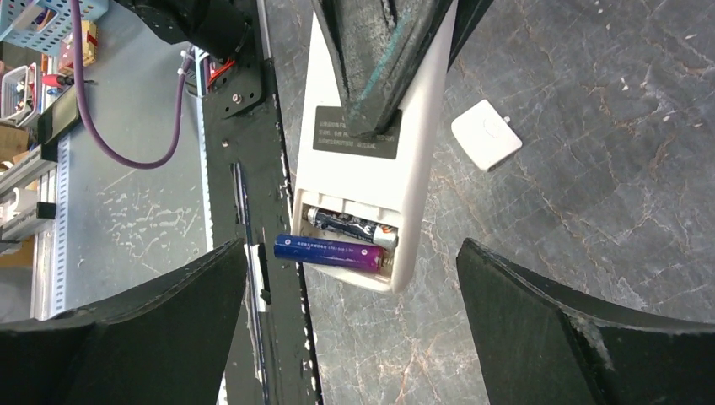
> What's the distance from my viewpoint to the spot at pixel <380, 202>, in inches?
5.1 inches
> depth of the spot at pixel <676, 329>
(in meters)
0.052 meters
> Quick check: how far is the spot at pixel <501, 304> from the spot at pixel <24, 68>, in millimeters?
1074 millimeters
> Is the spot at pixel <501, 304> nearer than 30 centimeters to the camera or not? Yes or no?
Yes
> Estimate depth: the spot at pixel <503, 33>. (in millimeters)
288 millimeters
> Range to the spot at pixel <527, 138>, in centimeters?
26.9 centimeters
